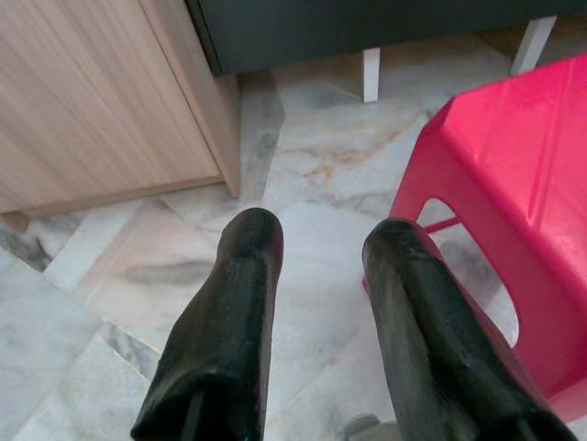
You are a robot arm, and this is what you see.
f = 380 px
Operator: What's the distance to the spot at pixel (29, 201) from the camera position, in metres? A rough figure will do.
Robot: The camera is 0.83 m from the spot at pixel (29, 201).
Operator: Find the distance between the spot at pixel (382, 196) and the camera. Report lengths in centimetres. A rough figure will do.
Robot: Somewhere near 85 cm.
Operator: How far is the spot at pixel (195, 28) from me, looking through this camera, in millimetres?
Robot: 714 mm from the camera.
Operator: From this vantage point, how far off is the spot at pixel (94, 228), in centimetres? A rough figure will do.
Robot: It's about 90 cm away.
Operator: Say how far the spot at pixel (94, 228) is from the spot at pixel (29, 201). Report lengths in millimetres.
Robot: Just about 142 mm.
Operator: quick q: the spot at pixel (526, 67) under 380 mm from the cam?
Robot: No
